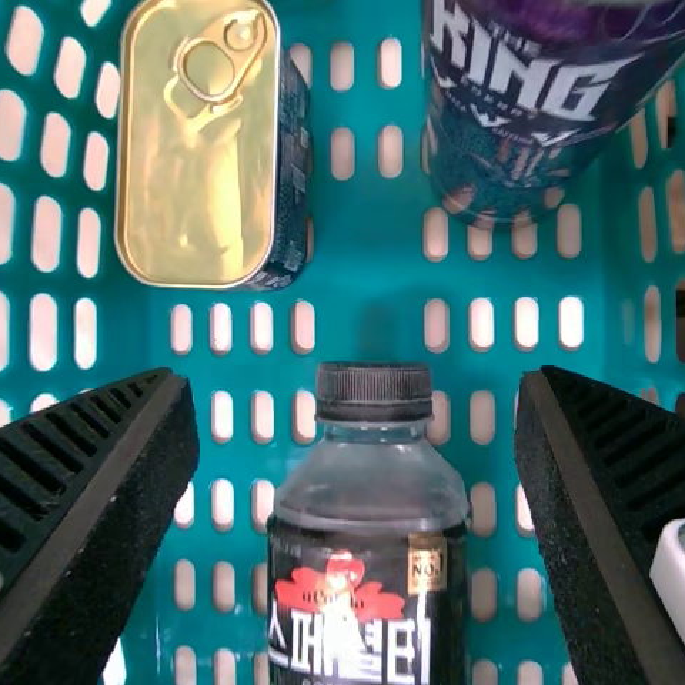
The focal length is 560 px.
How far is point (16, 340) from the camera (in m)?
0.177
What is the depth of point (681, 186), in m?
0.175
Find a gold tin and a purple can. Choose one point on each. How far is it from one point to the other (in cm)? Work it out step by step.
Gold tin: pixel (199, 136), depth ≈ 18.6 cm
Purple can: pixel (534, 79), depth ≈ 9.4 cm
Difference across the image ≈ 9.2 cm
Depth difference = 18.6 - 9.4 = 9.2 cm
Distance = √(difference across the image² + depth difference²) = √(9.2² + 9.2²) = 13.0 cm
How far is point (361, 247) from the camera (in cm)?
23.1
